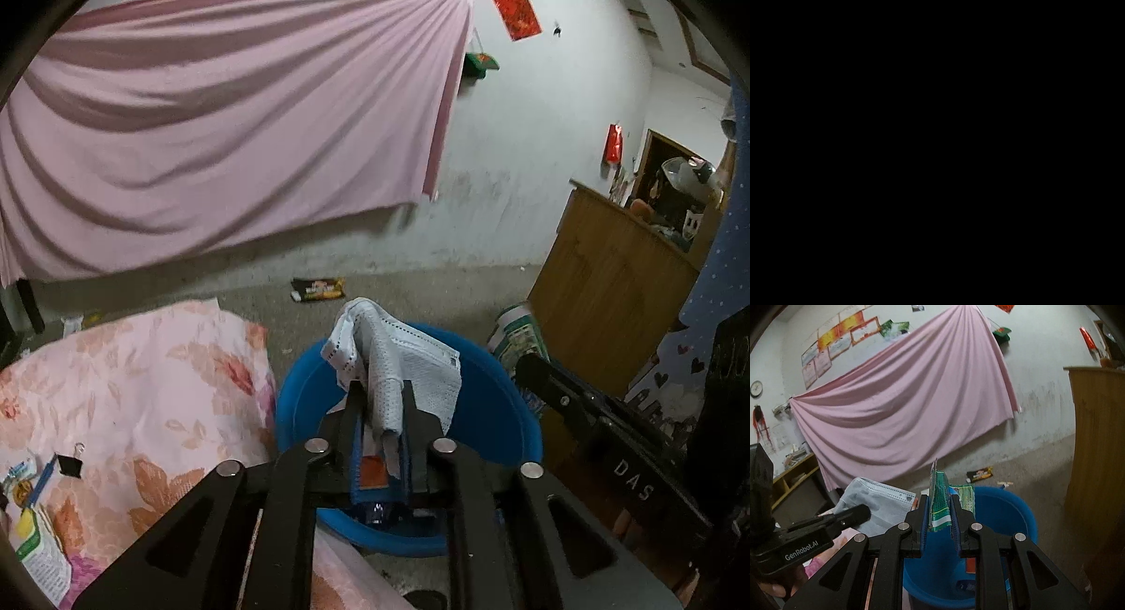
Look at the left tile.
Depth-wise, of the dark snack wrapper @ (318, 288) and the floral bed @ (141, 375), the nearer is the floral bed.
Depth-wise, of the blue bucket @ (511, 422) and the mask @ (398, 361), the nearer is the mask.
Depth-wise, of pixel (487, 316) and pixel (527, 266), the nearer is pixel (487, 316).
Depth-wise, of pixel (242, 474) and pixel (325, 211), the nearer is pixel (242, 474).
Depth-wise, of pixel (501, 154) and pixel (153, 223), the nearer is pixel (153, 223).
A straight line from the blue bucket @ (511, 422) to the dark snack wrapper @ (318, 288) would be 40.2 inches long.
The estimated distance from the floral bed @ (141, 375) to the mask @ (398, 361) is 8.9 inches.
